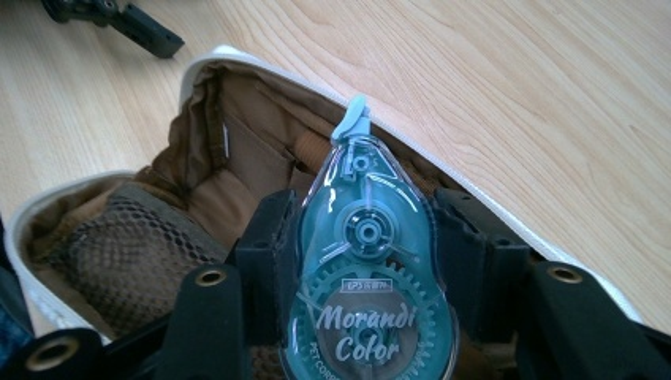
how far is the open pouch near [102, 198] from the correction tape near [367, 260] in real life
13.3 cm.
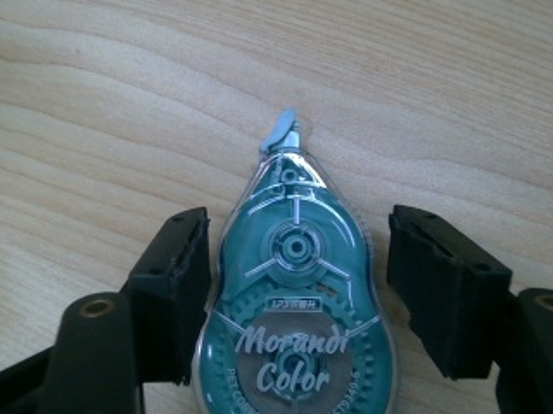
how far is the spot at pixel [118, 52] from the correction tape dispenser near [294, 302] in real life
10.2 cm.
